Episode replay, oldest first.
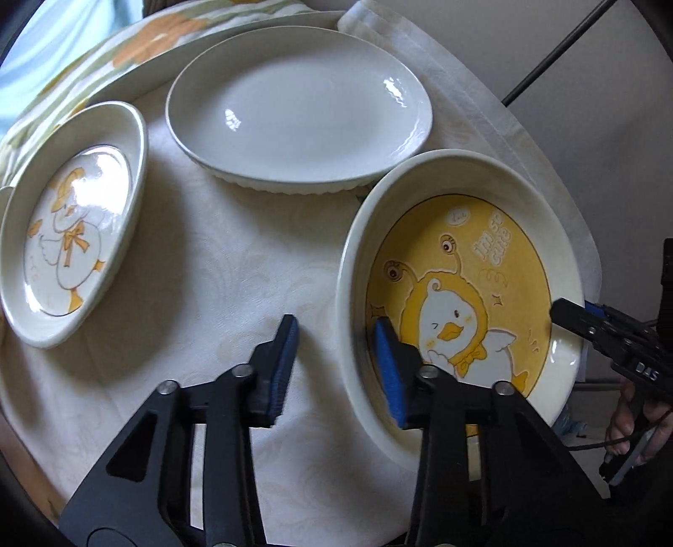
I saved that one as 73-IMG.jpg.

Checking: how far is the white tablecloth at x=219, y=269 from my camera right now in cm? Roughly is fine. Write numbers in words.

Thirteen centimetres.

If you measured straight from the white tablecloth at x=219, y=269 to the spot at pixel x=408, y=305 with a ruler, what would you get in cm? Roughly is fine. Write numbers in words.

Ten centimetres.

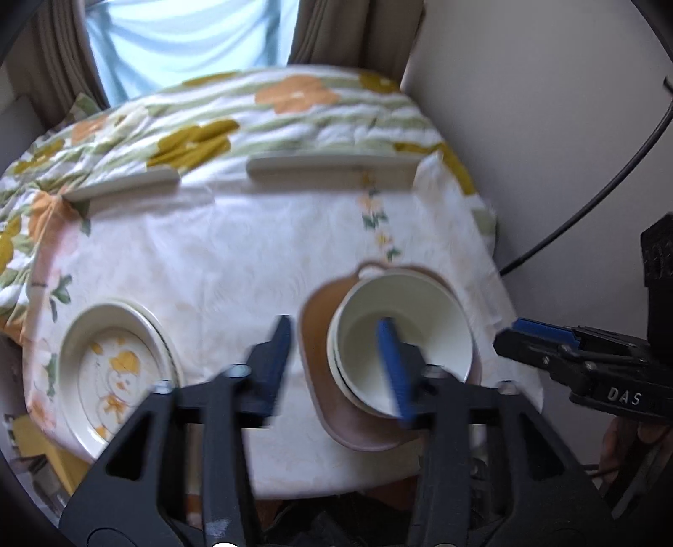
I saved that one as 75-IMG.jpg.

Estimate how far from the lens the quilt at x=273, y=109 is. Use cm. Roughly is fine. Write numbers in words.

Seventy-two centimetres.

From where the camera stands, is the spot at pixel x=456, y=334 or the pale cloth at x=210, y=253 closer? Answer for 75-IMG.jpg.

The spot at pixel x=456, y=334.

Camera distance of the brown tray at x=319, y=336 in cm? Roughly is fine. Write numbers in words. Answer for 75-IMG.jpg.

Nineteen centimetres.

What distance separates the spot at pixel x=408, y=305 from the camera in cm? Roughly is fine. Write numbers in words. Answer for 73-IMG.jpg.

Fourteen centimetres.

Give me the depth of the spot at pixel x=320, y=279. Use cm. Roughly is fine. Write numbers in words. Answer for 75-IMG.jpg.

Twenty-eight centimetres.

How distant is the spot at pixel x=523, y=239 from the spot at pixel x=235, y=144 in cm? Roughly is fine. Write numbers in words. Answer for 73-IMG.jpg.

Twenty-one centimetres.

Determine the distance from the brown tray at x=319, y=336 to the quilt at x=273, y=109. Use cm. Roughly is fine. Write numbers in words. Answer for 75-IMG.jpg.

Seventy-eight centimetres.

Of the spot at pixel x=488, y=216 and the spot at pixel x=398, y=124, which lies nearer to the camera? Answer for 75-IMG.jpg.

The spot at pixel x=488, y=216.

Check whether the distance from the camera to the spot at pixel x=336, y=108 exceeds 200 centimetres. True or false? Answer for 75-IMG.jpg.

False.

